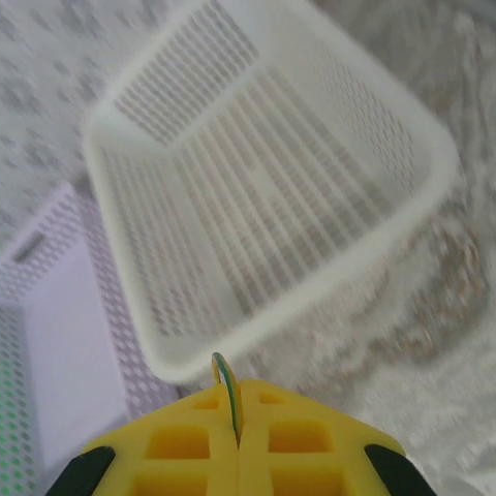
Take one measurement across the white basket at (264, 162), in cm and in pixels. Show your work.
Actual span ≈ 26.2 cm
Opposite edges: (124, 285), (367, 54)
Span in pixels = √((367 - 124)² + (285 - 54)²) = 335 px
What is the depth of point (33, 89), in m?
0.466
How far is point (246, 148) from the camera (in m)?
0.453
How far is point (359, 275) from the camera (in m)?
0.347
